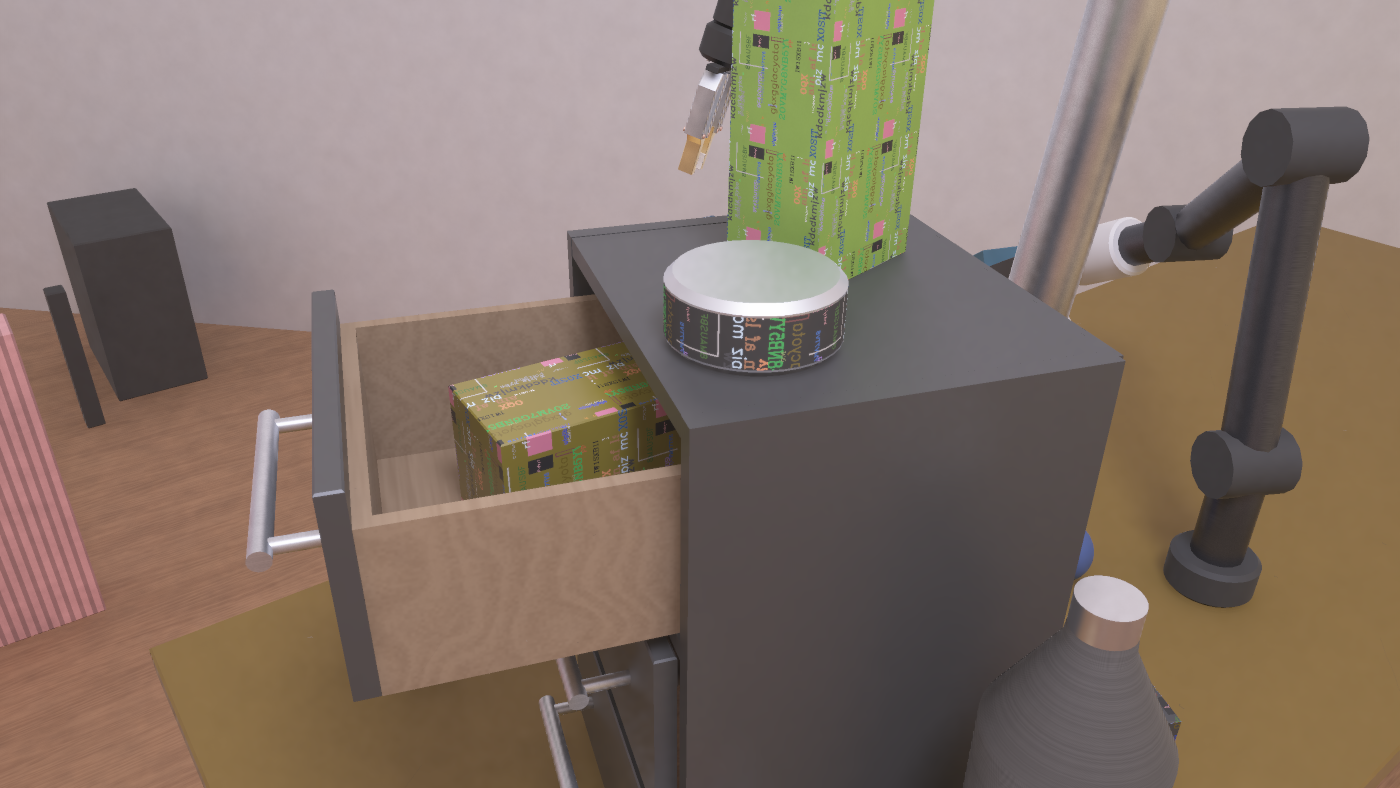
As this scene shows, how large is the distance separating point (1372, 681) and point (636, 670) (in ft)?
2.127

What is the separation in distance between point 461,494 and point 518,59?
259.4cm

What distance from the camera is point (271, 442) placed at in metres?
0.525

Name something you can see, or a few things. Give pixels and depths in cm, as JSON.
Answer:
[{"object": "can", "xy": [754, 307], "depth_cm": 44.2}]

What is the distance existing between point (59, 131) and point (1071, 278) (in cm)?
338.7

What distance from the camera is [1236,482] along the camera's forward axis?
84.6 centimetres

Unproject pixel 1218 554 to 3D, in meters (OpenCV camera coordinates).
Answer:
(0.449, 0.139, 0.898)

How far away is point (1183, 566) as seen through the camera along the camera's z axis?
35.83 inches

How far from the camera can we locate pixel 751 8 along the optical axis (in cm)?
49.9

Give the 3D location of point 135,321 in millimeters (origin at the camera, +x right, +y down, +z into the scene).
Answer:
(-1619, -208, 2978)

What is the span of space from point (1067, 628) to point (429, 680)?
0.280m

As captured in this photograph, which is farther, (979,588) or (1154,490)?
(1154,490)

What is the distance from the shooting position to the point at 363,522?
1.369 feet

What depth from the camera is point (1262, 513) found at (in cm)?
103.5

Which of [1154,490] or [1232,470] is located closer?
[1232,470]

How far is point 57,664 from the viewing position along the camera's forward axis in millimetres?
2101

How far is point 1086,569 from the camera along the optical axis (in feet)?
2.998
